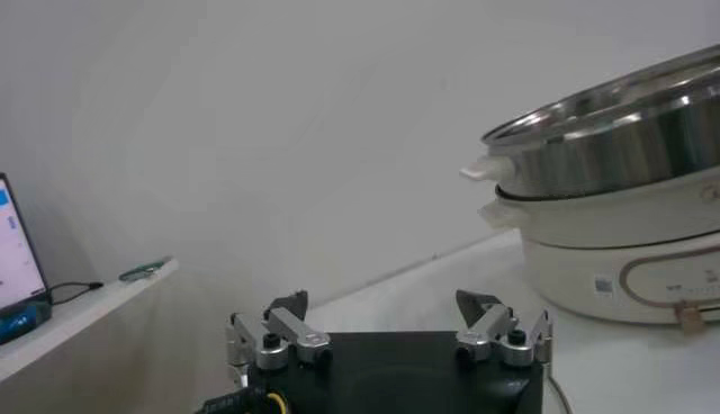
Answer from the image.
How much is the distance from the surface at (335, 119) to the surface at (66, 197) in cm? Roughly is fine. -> ~55 centimetres.
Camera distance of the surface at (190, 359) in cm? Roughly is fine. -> ~78 centimetres.
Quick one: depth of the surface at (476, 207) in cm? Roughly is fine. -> ~74 centimetres.
